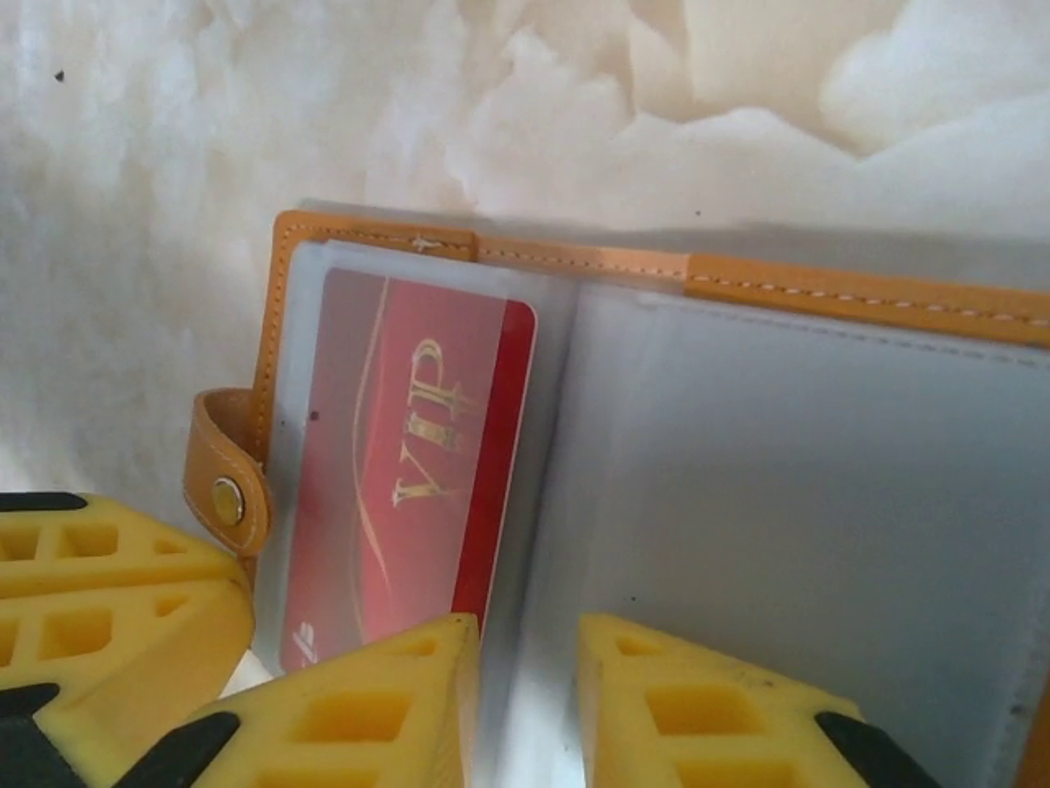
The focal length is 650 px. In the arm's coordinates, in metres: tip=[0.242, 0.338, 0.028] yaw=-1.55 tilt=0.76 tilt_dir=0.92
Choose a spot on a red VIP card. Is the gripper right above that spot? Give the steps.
Red VIP card: at (420, 365)
Where the gripper would land: (553, 632)
Error right in the image ≈ -0.022 m
Error up in the image ≈ 0.040 m
Image right, in the arm's axes = (cos(yaw), sin(yaw)) = (cos(-1.55), sin(-1.55)) = (0.021, -1.000)
Image up, in the arm's axes = (-sin(yaw), cos(yaw)) = (1.000, 0.021)
Move = error right × image right + error up × image up = -0.022 × (0.021, -1.000) + 0.040 × (1.000, 0.021) = (0.040, 0.023) m
New position = tip + move = (0.242, 0.338) + (0.040, 0.023) = (0.282, 0.361) m
Distance to move = √(0.040² + 0.023²) = 0.046 m
Lined up (within 0.02 m)? 0.046 ≥ 0.02, so no
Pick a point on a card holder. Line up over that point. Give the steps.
Card holder: at (227, 491)
Where the gripper would land: (553, 632)
Error right in the image ≈ -0.068 m
Error up in the image ≈ 0.016 m
Image right, in the arm's axes = (cos(yaw), sin(yaw)) = (cos(-1.55), sin(-1.55)) = (0.021, -1.000)
Image up, in the arm's axes = (-sin(yaw), cos(yaw)) = (1.000, 0.021)
Move = error right × image right + error up × image up = -0.068 × (0.021, -1.000) + 0.016 × (1.000, 0.021) = (0.015, 0.068) m
New position = tip + move = (0.242, 0.338) + (0.015, 0.068) = (0.257, 0.406) m
Distance to move = √(0.015² + 0.068²) = 0.070 m
Lined up already (within 0.02 m)? 0.070 ≥ 0.02, so no
